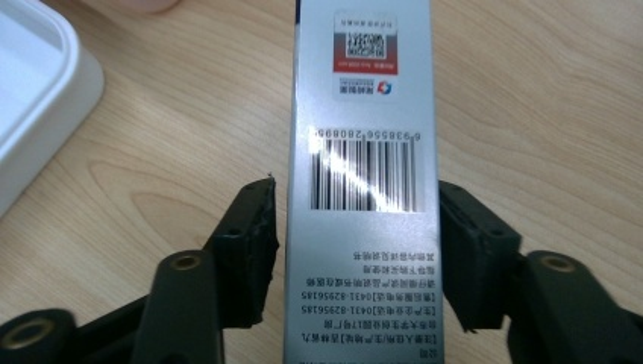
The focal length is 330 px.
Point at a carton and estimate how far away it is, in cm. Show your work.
Pixel: (364, 97)
Edge pixels: (288, 182), (440, 182)
Apparent size = 440 - 288 = 152 px
Physical size ~ 3.6 cm
Distance from the camera = focal length * physical size / apparent size = 330 * 3.6 / 152 = 7.8 cm
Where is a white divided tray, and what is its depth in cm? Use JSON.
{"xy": [38, 97], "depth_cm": 14.1}
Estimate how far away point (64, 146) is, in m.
0.166
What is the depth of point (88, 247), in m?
0.157
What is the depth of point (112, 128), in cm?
16.8
